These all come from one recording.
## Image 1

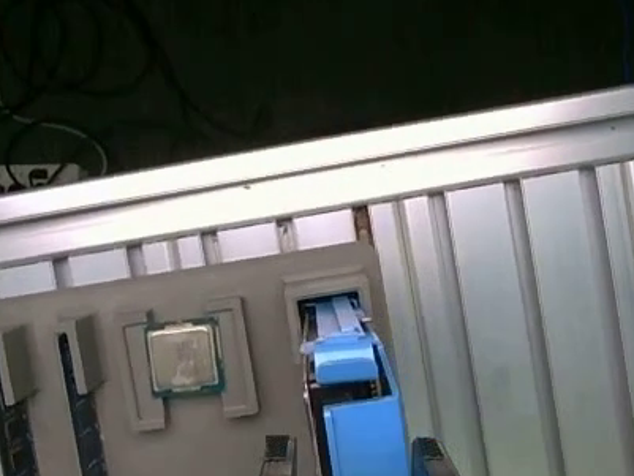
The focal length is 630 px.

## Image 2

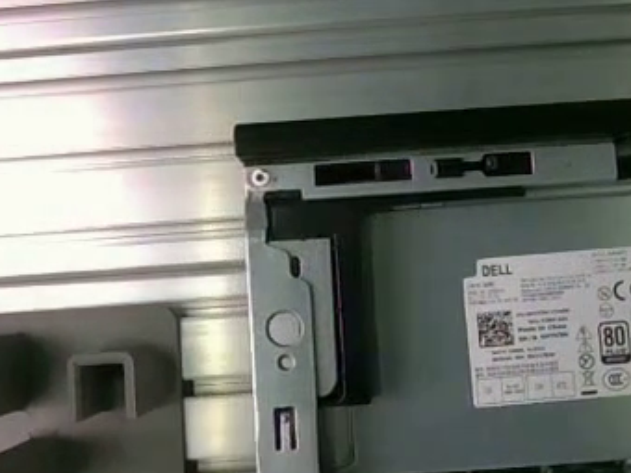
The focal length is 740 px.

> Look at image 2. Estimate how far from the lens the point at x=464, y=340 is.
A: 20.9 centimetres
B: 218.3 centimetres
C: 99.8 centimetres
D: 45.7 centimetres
A: 20.9 centimetres
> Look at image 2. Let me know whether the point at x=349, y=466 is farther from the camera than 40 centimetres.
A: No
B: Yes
A: No
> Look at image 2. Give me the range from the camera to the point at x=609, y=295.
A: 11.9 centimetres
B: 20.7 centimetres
B: 20.7 centimetres
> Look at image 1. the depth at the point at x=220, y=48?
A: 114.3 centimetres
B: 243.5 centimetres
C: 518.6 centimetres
A: 114.3 centimetres
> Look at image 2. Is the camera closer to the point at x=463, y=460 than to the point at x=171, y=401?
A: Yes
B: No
A: Yes
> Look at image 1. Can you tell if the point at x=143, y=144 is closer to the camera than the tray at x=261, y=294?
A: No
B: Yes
A: No
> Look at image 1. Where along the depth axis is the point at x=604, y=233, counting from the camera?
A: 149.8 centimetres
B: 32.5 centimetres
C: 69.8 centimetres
B: 32.5 centimetres
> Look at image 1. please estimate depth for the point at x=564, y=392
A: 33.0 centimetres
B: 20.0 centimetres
A: 33.0 centimetres
